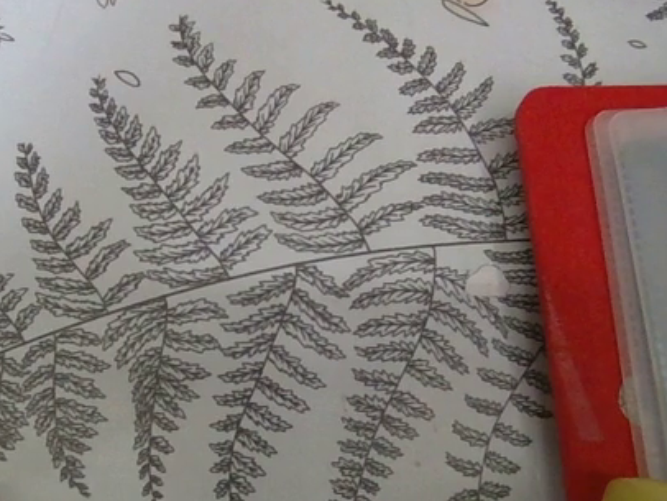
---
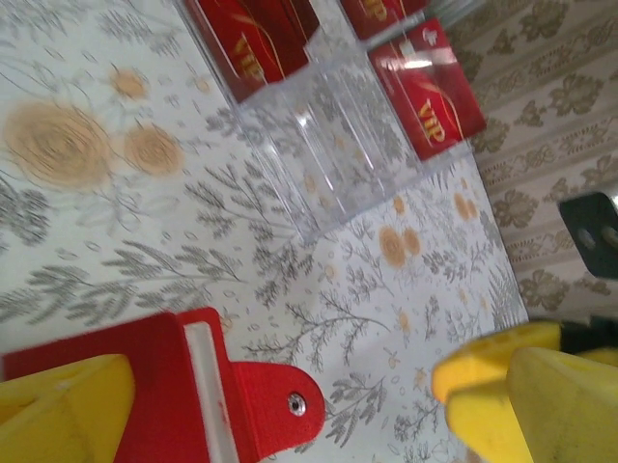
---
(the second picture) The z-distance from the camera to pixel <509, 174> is 25.2 inches.
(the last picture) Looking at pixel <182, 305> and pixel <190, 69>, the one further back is pixel <190, 69>.
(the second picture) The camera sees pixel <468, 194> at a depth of 21.6 inches.
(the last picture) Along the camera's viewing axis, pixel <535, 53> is 24.3 inches out.
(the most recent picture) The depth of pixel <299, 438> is 6.6 inches.
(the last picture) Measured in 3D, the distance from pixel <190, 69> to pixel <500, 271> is 19.6 inches.
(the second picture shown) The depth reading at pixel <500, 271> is 21.6 inches.
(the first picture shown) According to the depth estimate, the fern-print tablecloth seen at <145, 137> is 4.5 inches from the camera.
